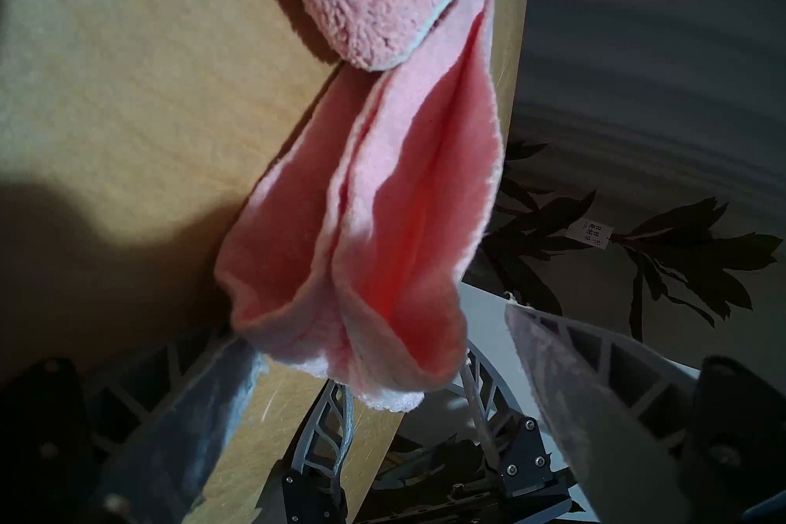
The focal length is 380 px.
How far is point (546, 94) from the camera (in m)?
1.077
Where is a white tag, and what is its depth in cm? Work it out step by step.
Location: (584, 230)
Edges: (569, 225), (609, 238)
Apparent span = √((609 − 569)² + (238 − 225)²) = 42 px
Actual span ≈ 12.1 cm
Depth = focal length × actual span ÷ apparent span = 380 × 12.1 ÷ 42 = 109.5 cm
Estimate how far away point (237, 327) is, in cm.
8.5
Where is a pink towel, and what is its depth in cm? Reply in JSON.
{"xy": [346, 254], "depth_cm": 9.3}
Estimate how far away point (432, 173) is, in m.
0.122
